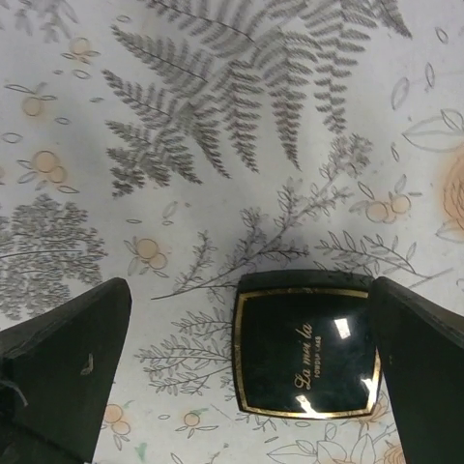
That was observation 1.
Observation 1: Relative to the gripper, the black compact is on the right.
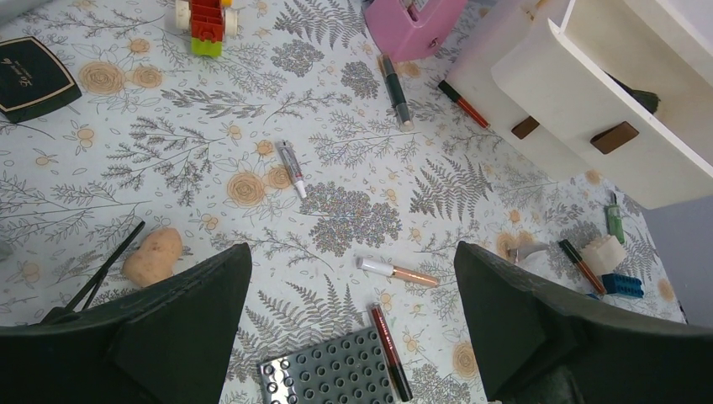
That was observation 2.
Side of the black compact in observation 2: left.
